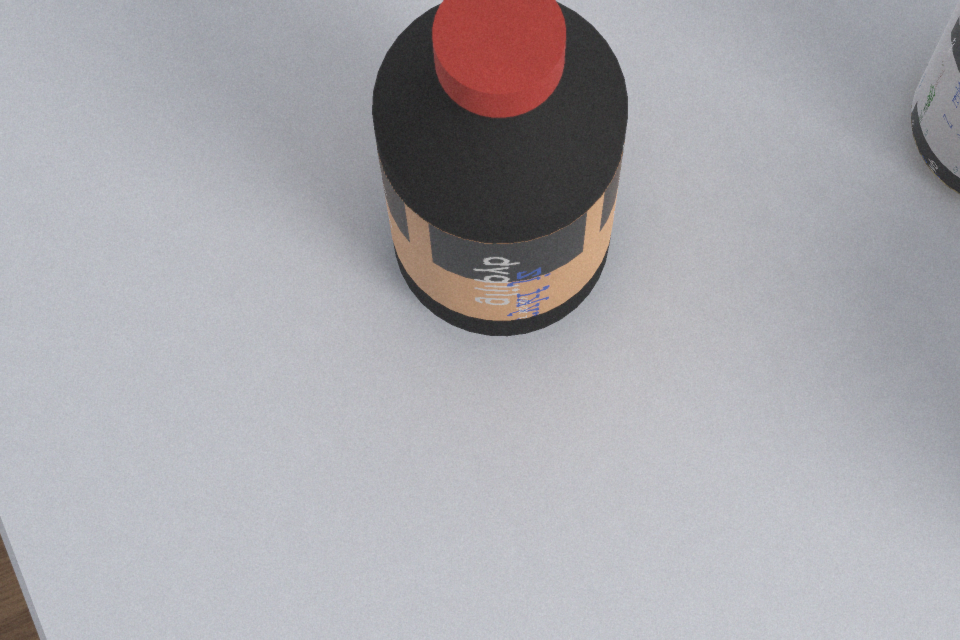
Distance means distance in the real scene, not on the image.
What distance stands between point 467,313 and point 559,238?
0.059 metres

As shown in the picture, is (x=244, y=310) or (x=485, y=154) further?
(x=244, y=310)

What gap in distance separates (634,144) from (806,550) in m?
0.128

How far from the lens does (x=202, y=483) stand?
533mm

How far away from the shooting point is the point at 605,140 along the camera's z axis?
460 mm

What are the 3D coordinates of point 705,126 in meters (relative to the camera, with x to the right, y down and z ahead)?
(0.066, -0.057, 0.564)

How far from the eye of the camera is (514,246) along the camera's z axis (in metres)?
0.474

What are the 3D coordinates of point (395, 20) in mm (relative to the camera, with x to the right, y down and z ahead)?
(-25, -90, 575)

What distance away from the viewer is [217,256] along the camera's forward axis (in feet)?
1.816

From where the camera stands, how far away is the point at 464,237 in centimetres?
47.1

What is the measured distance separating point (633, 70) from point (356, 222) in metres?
0.094

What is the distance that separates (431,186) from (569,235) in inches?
1.66

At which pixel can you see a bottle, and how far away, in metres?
[500, 160], 0.448 metres

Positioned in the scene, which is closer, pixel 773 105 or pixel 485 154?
pixel 485 154

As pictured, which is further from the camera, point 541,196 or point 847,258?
point 847,258

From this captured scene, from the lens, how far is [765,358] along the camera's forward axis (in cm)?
54.2

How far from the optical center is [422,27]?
46.5 cm

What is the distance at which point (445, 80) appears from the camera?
0.434 meters
